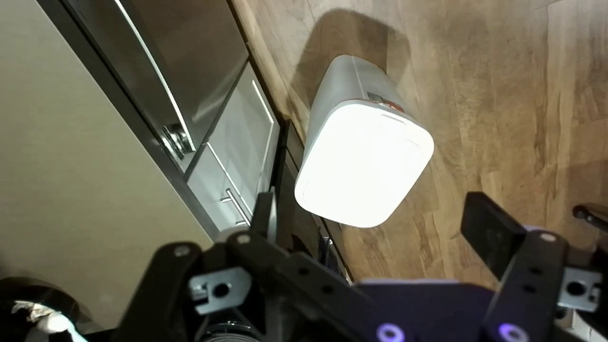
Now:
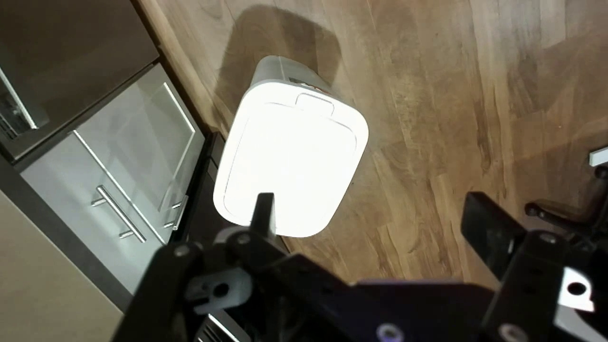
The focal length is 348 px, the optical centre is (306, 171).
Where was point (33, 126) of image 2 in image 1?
[193, 149]
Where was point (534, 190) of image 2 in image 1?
[585, 194]
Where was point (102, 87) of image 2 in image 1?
[218, 99]
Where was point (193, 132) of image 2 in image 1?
[272, 123]
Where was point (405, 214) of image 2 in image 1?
[452, 204]
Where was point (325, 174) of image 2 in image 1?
[391, 180]
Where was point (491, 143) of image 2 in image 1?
[548, 146]
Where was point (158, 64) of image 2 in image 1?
[248, 63]
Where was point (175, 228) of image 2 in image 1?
hidden
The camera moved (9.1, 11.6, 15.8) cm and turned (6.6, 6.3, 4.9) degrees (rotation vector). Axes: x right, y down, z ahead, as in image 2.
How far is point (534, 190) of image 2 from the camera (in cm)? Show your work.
Match in image 1: (585, 194)
Lens distortion: small
Without the rotation = (585, 194) rotated by (-6.6, -6.3, -4.9) degrees = (532, 210)
Shift in y = 210 − 190 = 20 px
Pixels from centre = 210 − 171 = 39 px
Depth = (focal length × move down − pixels from centre × move ahead) / shift = (348 × 11.6 − 39 × 15.8) / 20 = (4036.8 − 616.2) / 20 = 3420.6 / 20 = 171.0 cm
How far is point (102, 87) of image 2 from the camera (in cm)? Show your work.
Match in image 1: (218, 99)
Lens distortion: small
Without the rotation = (218, 99) rotated by (-6.6, -6.3, -4.9) degrees = (173, 148)
Shift in x = 173 − 102 = 71 px
Pixels from centre = 173 − 306 = -133 px
Depth = (focal length × move right − pixels from centre × move ahead) / shift = (348 × 9.1 − (-133) × 15.8) / 71 = (3166.8 − (-2101.4)) / 71 = 5268.2 / 71 = 74.2 cm
